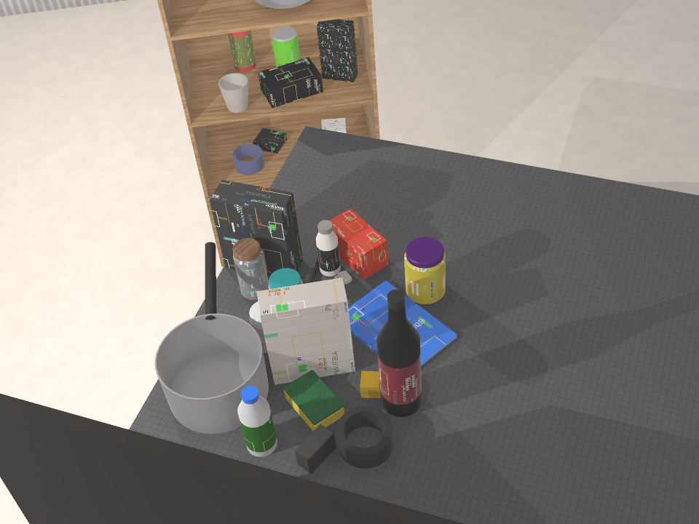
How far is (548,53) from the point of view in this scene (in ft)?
12.654

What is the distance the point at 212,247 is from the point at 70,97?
2.144 meters

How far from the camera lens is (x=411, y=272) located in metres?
1.977

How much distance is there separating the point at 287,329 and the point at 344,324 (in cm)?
10.3

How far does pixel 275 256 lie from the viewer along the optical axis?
6.759ft

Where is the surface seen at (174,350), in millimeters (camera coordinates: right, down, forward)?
(-337, 170, 1915)

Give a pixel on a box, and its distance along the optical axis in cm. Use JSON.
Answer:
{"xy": [315, 449], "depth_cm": 176.1}

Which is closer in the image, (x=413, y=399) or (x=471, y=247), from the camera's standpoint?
(x=413, y=399)

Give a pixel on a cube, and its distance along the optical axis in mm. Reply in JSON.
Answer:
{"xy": [370, 384], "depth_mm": 1864}

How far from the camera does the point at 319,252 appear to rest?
206.6 centimetres

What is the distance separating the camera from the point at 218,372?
1.950 metres

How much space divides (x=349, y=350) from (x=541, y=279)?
45.4 cm

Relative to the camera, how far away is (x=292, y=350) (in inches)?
73.06

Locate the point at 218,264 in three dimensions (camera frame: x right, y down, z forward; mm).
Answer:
(-424, 8, 3211)

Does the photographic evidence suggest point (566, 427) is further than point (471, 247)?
No

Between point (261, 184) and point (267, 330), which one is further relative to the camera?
point (261, 184)

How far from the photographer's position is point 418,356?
175.1 centimetres

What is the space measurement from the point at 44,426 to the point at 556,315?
1.063 m

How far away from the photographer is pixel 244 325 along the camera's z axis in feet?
6.223
